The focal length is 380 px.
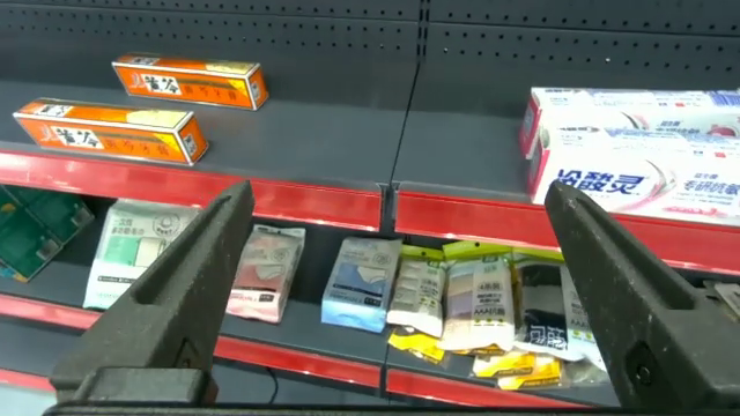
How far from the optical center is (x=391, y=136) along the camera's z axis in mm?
419

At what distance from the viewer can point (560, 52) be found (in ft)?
1.706

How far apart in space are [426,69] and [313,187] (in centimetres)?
28.3

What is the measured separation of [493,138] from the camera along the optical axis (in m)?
0.411

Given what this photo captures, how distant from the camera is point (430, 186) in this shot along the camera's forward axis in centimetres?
35.3

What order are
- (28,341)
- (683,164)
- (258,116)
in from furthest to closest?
(28,341) > (258,116) > (683,164)

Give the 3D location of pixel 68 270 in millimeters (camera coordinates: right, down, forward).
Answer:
(-629, 126, 797)

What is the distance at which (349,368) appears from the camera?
2.206 ft

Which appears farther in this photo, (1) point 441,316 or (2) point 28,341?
(2) point 28,341

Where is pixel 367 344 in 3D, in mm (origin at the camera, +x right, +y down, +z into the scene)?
(-1, 241, 684)

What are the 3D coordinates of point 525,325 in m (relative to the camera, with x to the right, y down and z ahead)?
(0.255, 0.184, 0.611)

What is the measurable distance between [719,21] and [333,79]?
485 millimetres

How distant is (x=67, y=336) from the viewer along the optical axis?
106.7 centimetres

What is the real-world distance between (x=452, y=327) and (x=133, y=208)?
0.666m

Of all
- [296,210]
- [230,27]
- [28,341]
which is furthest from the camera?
[28,341]

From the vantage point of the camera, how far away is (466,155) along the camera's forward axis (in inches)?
15.26

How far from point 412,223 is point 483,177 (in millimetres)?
81

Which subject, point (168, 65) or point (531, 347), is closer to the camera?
point (168, 65)

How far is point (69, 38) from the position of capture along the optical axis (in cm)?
65.5

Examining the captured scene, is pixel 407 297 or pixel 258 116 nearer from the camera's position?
pixel 258 116

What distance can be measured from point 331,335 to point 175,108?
456 millimetres

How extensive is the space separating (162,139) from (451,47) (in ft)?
1.316

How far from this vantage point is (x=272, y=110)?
0.468 m
